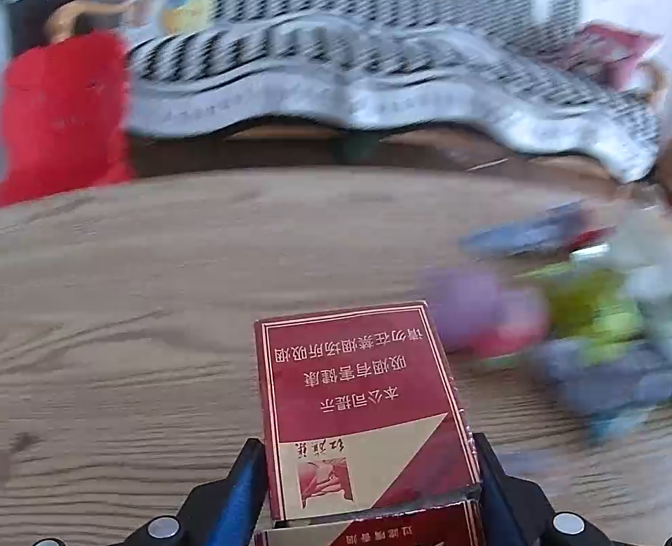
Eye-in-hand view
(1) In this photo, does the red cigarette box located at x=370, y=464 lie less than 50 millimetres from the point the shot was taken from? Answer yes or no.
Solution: No
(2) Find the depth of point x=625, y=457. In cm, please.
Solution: 19.4 centimetres
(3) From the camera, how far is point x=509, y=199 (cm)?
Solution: 41.6 centimetres
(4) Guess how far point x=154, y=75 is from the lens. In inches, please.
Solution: 31.9 inches
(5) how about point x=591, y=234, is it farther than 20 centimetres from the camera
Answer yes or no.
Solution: Yes
